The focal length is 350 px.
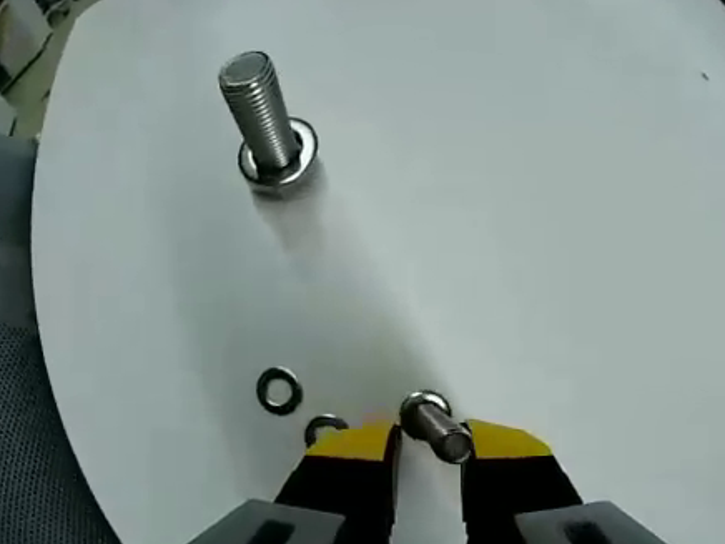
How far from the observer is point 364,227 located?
150 millimetres

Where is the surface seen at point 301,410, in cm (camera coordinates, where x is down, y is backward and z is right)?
(5.4, -13.1, -2.5)

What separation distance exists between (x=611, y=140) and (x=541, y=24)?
114mm

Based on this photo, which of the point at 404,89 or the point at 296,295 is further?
the point at 404,89

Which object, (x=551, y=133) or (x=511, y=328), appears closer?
(x=511, y=328)

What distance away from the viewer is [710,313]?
0.131 meters

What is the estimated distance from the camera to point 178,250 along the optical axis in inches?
5.94

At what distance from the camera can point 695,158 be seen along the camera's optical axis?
0.160 metres

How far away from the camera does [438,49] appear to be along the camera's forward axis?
180 millimetres

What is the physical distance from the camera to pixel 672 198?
0.496 ft

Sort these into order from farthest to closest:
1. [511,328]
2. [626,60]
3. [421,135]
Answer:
[626,60] > [421,135] > [511,328]

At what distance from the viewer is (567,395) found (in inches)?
5.02

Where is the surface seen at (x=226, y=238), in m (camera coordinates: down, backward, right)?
(-0.015, -0.151, -0.062)

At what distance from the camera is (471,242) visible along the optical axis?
14.7 centimetres

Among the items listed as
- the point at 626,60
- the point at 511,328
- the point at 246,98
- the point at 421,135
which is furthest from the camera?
the point at 626,60

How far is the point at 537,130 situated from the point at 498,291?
3.76 inches

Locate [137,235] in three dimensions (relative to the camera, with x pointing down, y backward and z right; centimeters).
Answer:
(-1.8, -15.4, -11.7)

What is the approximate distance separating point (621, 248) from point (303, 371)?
6.41 inches

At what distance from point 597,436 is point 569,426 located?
0.018m

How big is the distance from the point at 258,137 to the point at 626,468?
220 mm

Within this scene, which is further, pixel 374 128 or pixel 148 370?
pixel 374 128

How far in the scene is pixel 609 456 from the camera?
11.8 centimetres

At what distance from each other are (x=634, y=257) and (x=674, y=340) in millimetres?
53
